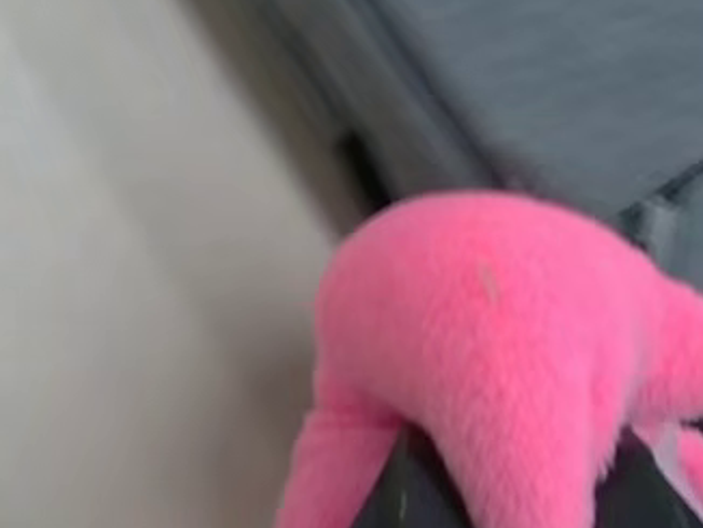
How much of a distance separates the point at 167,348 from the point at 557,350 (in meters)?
0.079

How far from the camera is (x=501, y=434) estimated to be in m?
0.068

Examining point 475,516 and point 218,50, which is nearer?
point 475,516

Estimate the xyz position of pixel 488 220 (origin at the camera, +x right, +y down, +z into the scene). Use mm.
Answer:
(14, -4, 84)

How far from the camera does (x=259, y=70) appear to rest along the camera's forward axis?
167mm

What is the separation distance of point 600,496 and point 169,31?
13.1cm

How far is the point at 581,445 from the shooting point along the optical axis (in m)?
0.068

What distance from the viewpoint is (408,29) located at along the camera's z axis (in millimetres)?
133

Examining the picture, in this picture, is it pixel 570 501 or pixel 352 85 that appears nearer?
pixel 570 501

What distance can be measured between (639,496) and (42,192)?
0.112 m

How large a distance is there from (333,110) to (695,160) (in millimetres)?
62

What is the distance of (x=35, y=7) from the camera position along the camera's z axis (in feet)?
0.534

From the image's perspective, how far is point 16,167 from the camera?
0.478 ft

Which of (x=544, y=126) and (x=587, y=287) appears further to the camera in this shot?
(x=544, y=126)

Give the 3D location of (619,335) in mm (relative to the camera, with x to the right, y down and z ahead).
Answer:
(26, 7, 78)

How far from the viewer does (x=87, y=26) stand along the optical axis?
164 mm

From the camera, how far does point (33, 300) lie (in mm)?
134

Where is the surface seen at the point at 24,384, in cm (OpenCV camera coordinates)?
(-4.8, 1.8, 12.7)

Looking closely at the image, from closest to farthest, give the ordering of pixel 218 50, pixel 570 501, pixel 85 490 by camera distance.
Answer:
pixel 570 501 < pixel 85 490 < pixel 218 50

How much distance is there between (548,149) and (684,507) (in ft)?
0.231

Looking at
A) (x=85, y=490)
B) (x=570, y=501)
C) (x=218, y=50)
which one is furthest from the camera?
(x=218, y=50)

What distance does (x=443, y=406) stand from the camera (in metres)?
0.072
